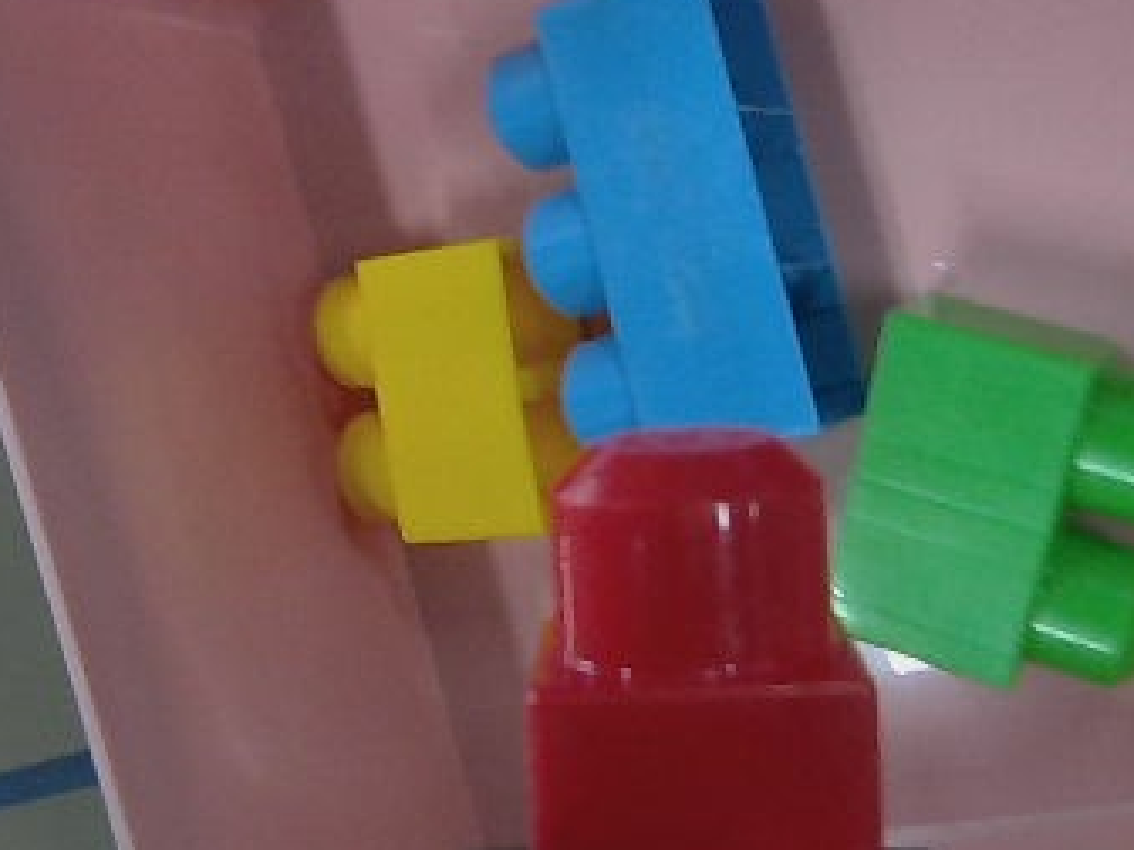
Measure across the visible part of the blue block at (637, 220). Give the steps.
Actual size ≈ 6.0 cm
Edges: (523, 250), (808, 177)
Size in pixels = √((808 − 523)² + (250 − 177)²) = 294 px
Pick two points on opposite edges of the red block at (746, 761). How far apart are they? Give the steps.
Actual size ≈ 3.1 cm
Edges: (531, 768), (875, 758)
Size in pixels = √((875 − 531)² + (768 − 758)²) = 344 px
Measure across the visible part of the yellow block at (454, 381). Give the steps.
Actual size ≈ 6.2 cm
Edges: (435, 251), (479, 538)
Size in pixels = √((479 − 435)² + (538 − 251)²) = 290 px
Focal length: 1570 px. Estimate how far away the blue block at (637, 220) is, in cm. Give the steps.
Depth = focal length × actual size ÷ size in pixels = 1570 × 6.0 ÷ 294 = 32.0 cm
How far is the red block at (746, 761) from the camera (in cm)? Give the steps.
Depth = focal length × actual size ÷ size in pixels = 1570 × 3.1 ÷ 344 = 14.1 cm
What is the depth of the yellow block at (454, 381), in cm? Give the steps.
Depth = focal length × actual size ÷ size in pixels = 1570 × 6.2 ÷ 290 = 33.6 cm
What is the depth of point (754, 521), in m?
0.145
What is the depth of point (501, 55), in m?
0.329
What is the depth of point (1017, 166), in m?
0.307
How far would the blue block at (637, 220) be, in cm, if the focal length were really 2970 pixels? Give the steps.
Depth = focal length × actual size ÷ size in pixels = 2970 × 6.0 ÷ 294 = 60.6 cm
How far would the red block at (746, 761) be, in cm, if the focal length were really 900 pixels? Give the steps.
Depth = focal length × actual size ÷ size in pixels = 900 × 3.1 ÷ 344 = 8.1 cm
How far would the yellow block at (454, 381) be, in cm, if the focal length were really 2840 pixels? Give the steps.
Depth = focal length × actual size ÷ size in pixels = 2840 × 6.2 ÷ 290 = 60.7 cm
